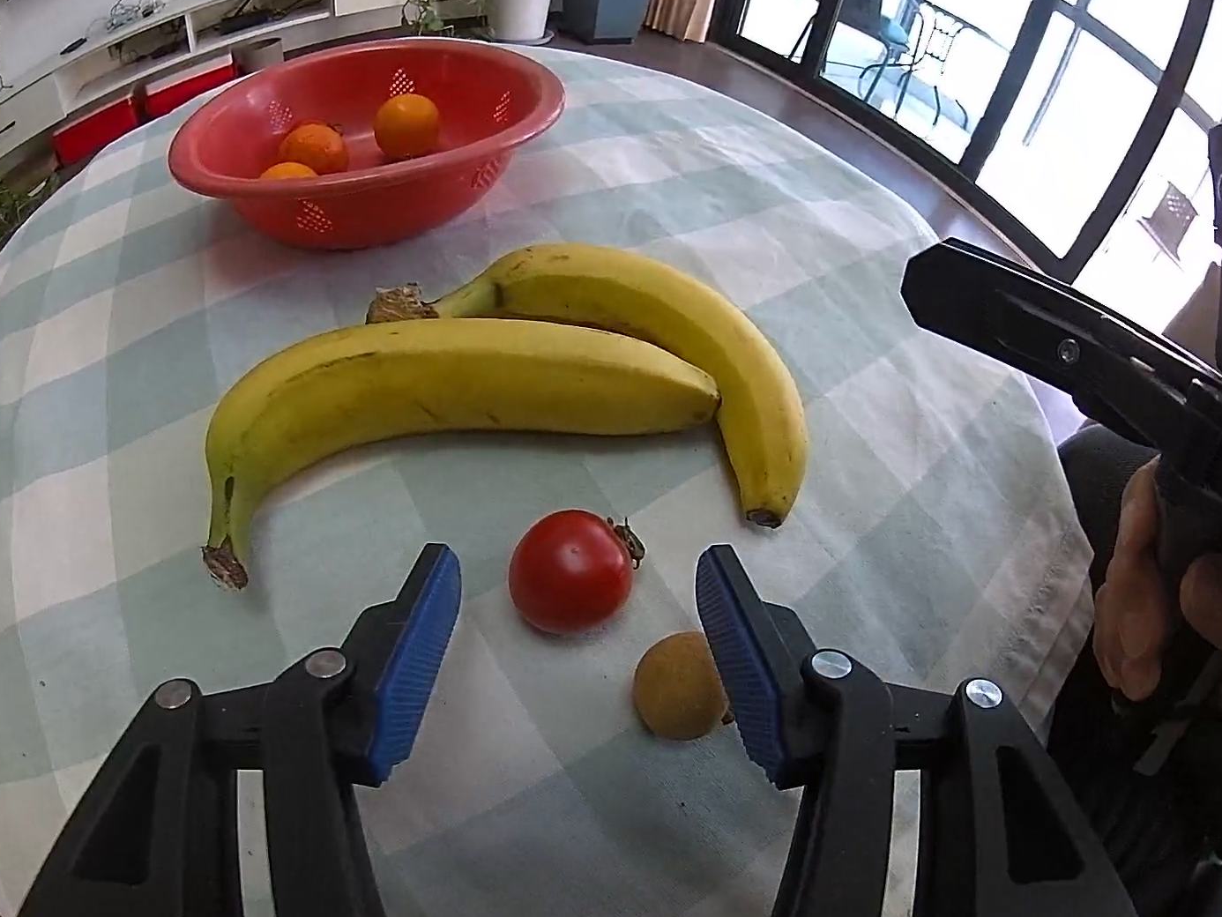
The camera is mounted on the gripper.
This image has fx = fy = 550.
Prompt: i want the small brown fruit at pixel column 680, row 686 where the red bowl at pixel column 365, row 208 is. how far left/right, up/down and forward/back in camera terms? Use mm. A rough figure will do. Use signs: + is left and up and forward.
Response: +107, +147, +71

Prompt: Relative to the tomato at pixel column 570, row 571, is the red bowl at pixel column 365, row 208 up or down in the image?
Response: up

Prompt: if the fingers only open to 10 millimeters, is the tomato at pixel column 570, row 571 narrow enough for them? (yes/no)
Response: no

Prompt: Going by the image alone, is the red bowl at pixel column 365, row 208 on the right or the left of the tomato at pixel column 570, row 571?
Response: left

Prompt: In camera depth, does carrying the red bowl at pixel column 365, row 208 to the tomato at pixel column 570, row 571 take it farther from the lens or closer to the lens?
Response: closer

